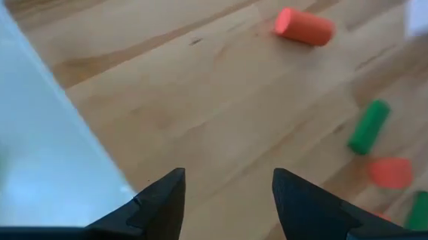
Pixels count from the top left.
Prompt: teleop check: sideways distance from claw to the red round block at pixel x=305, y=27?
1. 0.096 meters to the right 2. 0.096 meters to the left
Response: 1

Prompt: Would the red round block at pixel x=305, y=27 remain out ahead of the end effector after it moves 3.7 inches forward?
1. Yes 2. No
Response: 1

